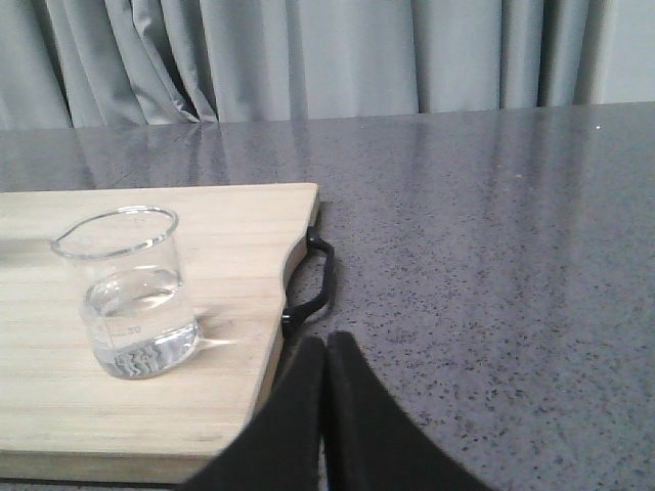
(1) Along the line the hand is pointing, how far ahead of the fingertips does the black handle at pixel column 330, row 277 lie? Measure in m.
Solution: 0.173 m
